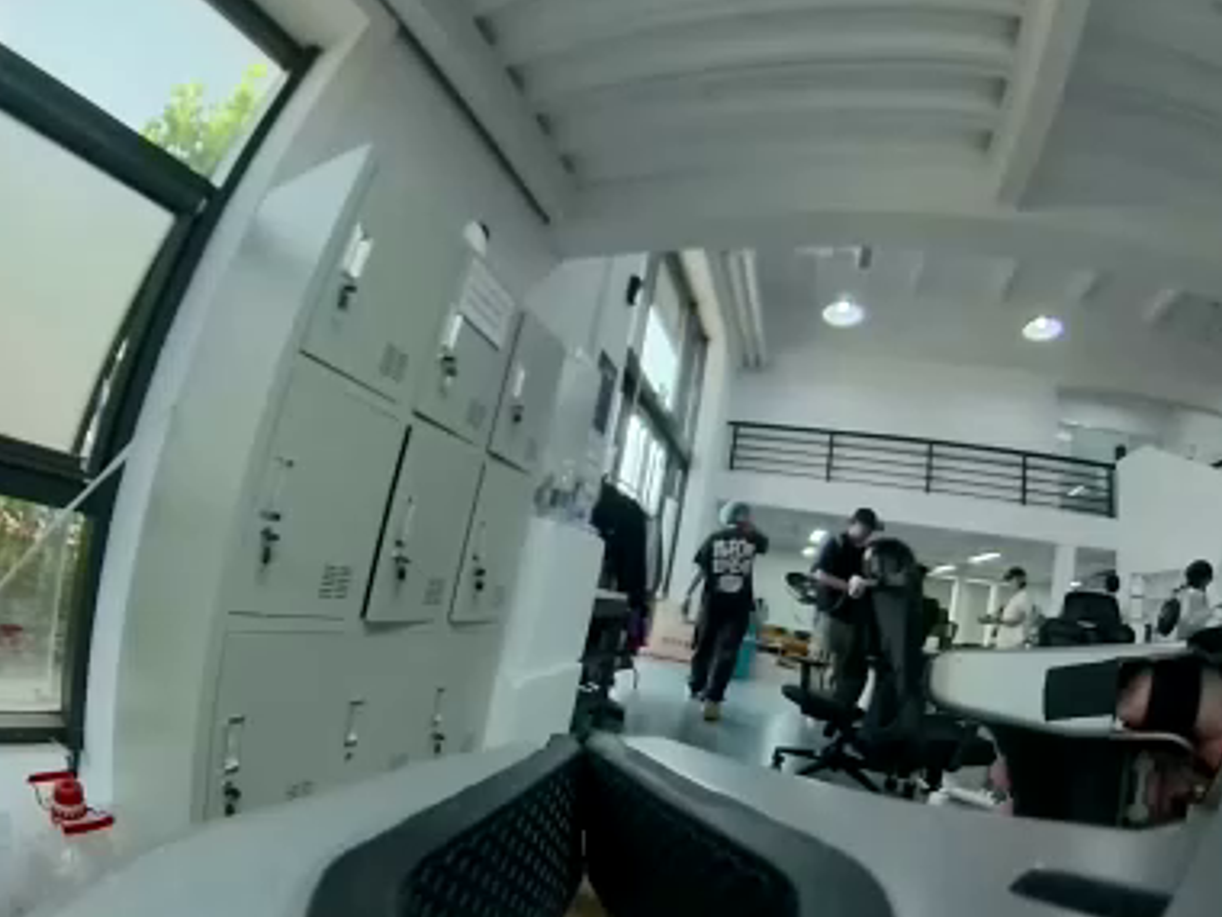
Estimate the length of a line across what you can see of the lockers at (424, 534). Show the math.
Actual span ≈ 44.6 cm
Edges: (404, 621), (449, 433)
Apparent span = √((449 − 404)² + (621 − 433)²) = 193 px
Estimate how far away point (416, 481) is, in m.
1.038
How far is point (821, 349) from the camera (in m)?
6.411
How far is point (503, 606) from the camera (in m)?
1.438
